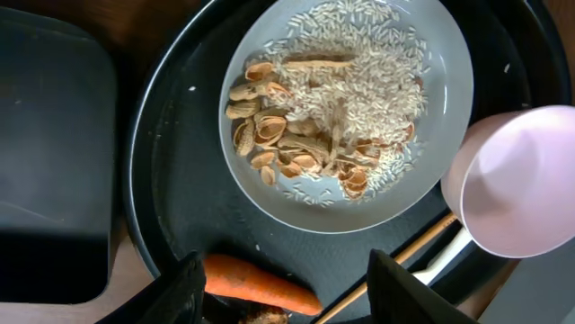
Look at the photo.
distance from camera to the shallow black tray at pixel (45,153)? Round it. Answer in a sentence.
The camera sees the shallow black tray at pixel (45,153) at a depth of 20 centimetres.
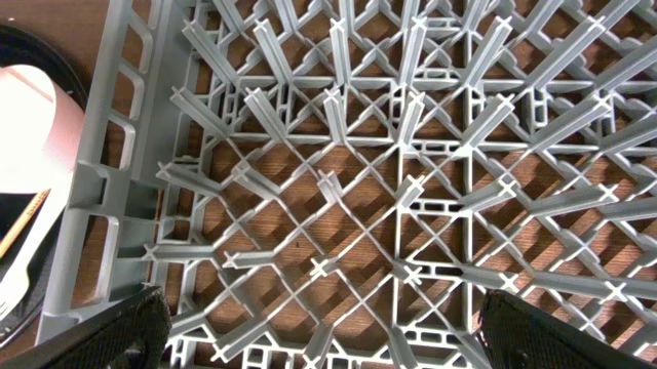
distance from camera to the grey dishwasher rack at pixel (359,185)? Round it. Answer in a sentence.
The camera sees the grey dishwasher rack at pixel (359,185) at a depth of 29 centimetres.
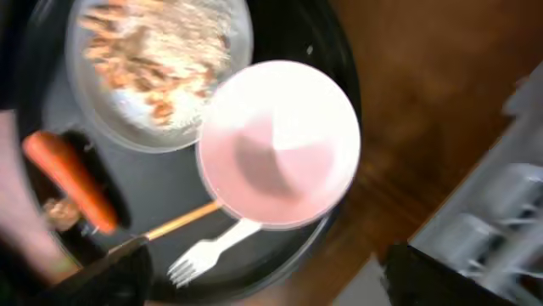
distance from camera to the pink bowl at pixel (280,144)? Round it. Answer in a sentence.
The camera sees the pink bowl at pixel (280,144) at a depth of 24 centimetres.
